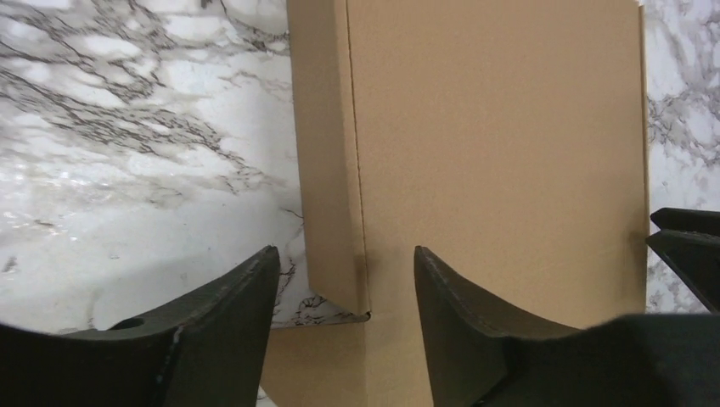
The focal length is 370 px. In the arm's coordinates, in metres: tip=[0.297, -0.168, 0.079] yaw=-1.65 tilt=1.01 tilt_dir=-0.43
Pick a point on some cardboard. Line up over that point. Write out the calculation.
Cardboard: at (471, 99)
Where the gripper would land: (292, 246)
Gap right in the image ≈ 0.072 m
Gap up in the image ≈ 0.076 m
Image right, in the arm's axes = (cos(yaw), sin(yaw)) = (cos(-1.65), sin(-1.65)) = (-0.079, -0.997)
Image up, in the arm's axes = (-sin(yaw), cos(yaw)) = (0.997, -0.079)
Move = gap right × image right + gap up × image up = 0.072 × (-0.079, -0.997) + 0.076 × (0.997, -0.079) = (0.070, -0.078) m
Target = tip + move = (0.297, -0.168) + (0.070, -0.078) = (0.367, -0.246) m
Distance to move = √(0.070² + (-0.078)²) = 0.105 m
Lined up before the move (within 0.02 m)? 0.105 ≥ 0.02, so no
